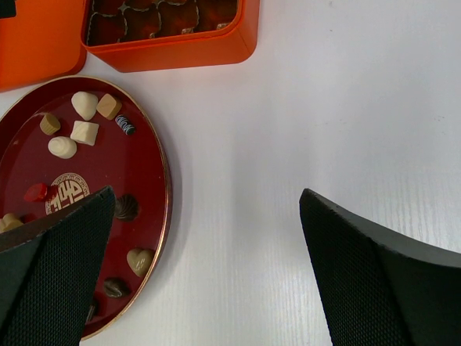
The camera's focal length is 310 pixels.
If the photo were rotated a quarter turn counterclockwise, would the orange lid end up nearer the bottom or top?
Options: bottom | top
bottom

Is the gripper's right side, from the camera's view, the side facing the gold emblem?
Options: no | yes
no

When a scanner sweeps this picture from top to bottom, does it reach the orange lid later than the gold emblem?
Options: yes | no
no

